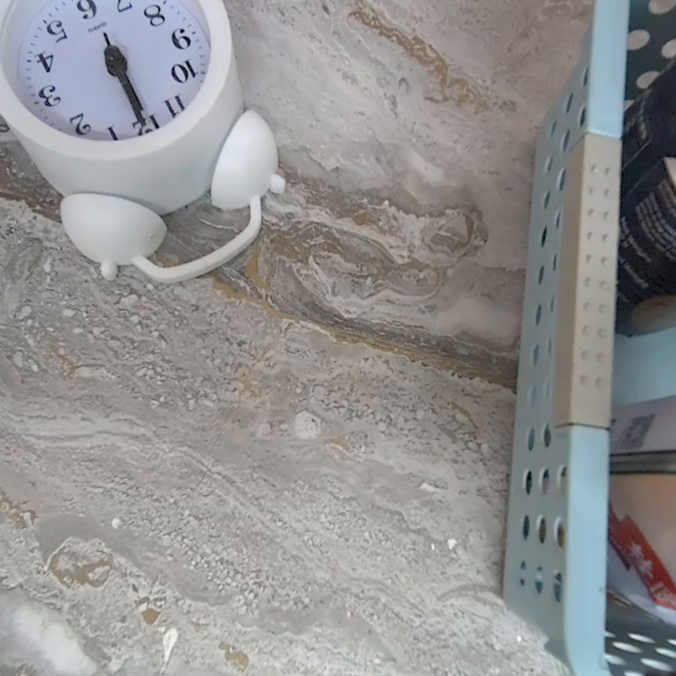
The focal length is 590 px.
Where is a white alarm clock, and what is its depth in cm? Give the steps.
Location: (103, 44)
Opposite edges: (32, 159), (231, 44)
Span in pixels = √((231 − 32)² + (159 − 44)²) = 230 px
Actual span ≈ 7.8 cm
Distance from the camera = focal length × actual span ÷ span in pixels = 590 × 7.8 ÷ 230 = 20.0 cm
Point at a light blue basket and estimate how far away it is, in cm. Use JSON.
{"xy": [586, 369], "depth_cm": 15.4}
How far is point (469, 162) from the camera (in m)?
0.25
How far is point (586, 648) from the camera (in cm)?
14.2
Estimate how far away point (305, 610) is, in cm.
21.5
